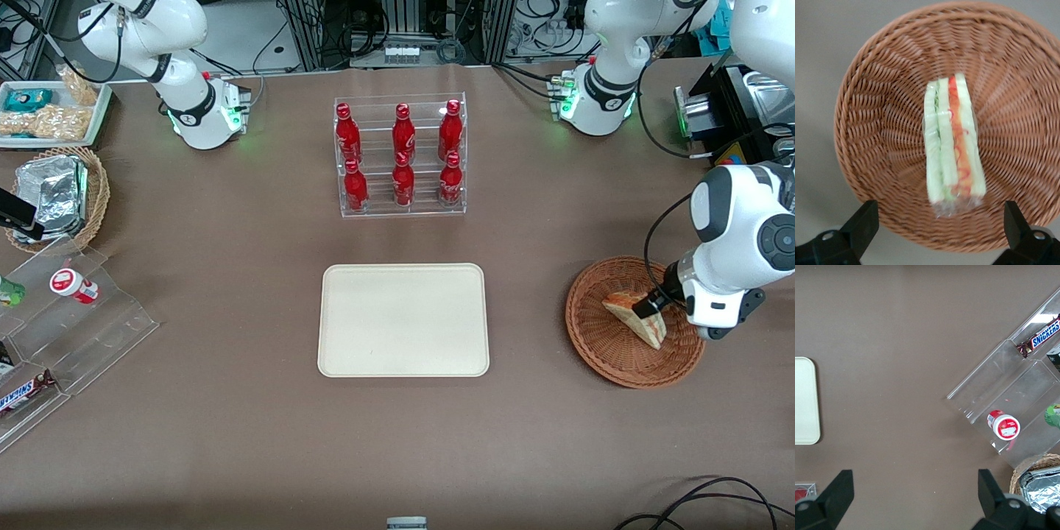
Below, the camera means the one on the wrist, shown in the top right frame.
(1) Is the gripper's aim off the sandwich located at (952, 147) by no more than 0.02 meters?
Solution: No.
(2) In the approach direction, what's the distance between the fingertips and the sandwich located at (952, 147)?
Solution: About 0.035 meters.
